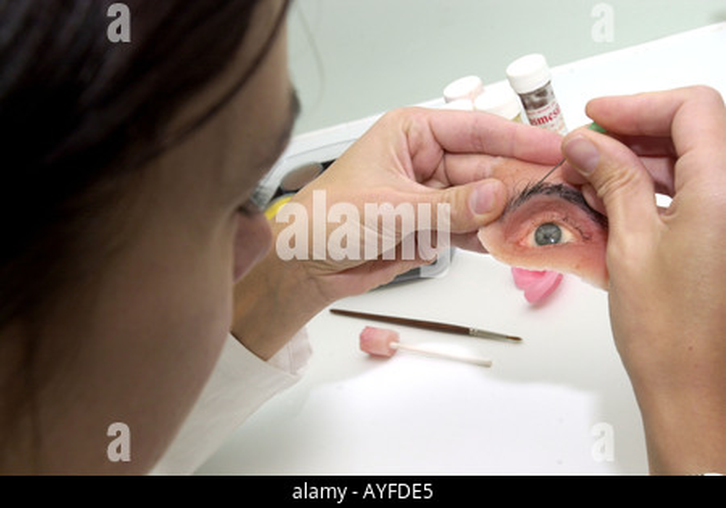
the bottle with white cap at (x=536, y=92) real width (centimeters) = 2.9
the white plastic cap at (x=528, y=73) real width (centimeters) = 3.5
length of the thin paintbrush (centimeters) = 16.1
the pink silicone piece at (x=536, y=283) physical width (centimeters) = 3.6
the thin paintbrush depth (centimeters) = 90.6
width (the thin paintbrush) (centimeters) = 0.7
